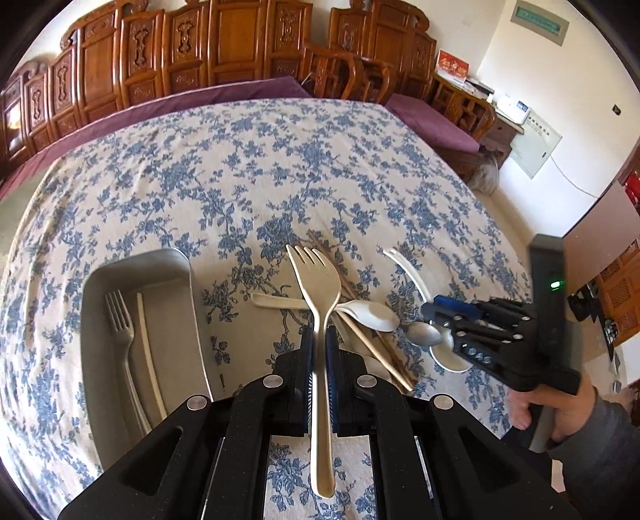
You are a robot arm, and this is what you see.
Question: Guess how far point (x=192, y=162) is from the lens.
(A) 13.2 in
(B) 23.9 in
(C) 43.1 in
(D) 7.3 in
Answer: A

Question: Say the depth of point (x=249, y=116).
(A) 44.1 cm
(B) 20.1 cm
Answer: A

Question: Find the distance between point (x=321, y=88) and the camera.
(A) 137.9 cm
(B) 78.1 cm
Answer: B

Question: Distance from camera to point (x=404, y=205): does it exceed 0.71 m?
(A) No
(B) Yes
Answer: A

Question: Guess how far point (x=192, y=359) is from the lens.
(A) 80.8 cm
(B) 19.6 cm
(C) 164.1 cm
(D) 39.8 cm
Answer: B

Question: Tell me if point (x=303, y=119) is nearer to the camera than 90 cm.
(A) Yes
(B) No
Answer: A

